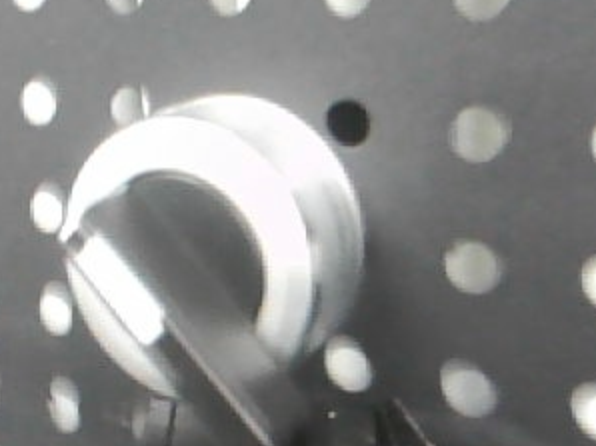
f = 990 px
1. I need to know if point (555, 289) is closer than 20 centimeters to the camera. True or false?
True
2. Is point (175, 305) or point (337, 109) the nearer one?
Point (175, 305)
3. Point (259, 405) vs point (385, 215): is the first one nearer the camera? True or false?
True
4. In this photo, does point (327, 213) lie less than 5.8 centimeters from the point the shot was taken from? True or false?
False
